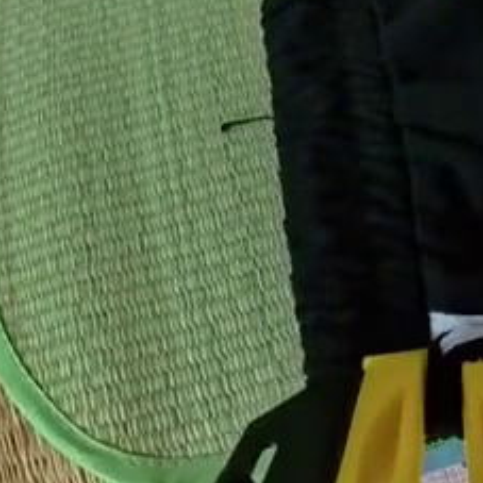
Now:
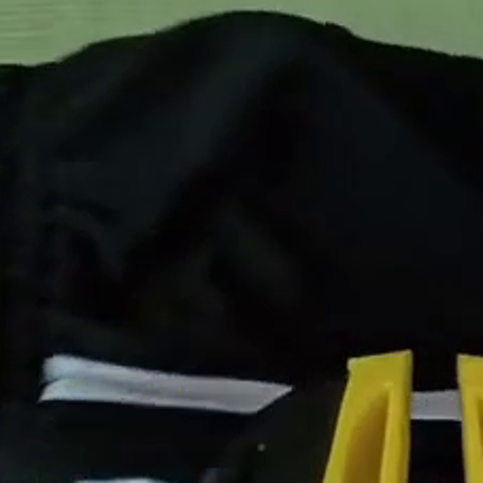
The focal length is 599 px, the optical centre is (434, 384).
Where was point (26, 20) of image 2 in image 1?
out of view
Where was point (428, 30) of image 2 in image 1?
out of view
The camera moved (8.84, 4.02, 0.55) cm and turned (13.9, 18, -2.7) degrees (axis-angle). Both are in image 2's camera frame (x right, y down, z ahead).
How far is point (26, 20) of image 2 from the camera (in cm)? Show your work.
Same point in image 1: out of view, so can't triangulate
Depth by eye ≈ 28.1 cm
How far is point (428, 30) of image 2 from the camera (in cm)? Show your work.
Same point in image 1: out of view, so can't triangulate
Depth by eye ≈ 43.0 cm
